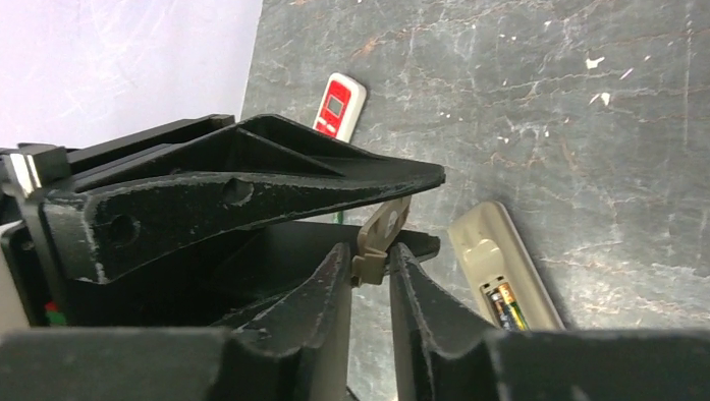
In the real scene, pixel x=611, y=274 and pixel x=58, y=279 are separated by 27.3 cm, point to point.
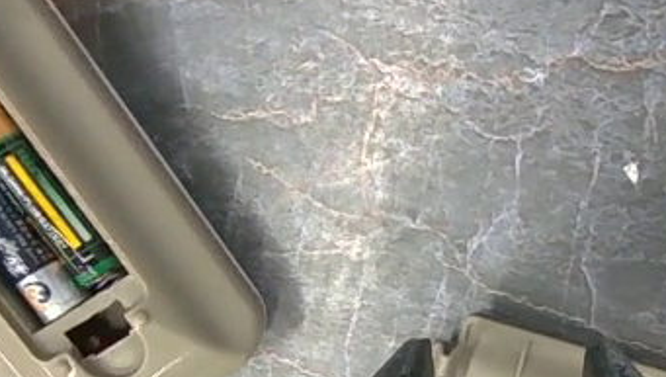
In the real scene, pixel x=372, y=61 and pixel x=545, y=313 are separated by 6.0 cm, point to point.
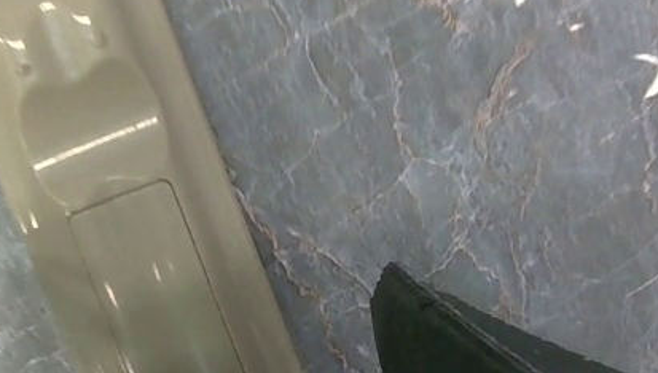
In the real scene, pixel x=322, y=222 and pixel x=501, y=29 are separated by 6.5 cm, point to point.
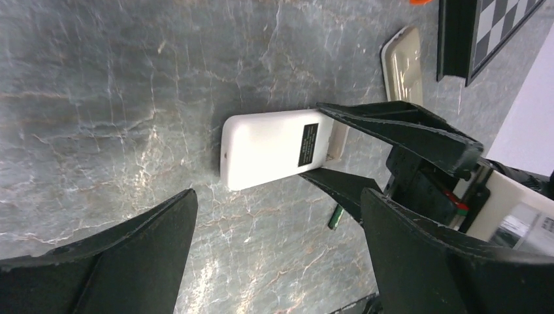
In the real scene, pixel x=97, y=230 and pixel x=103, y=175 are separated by 3.7 cm, point to point.
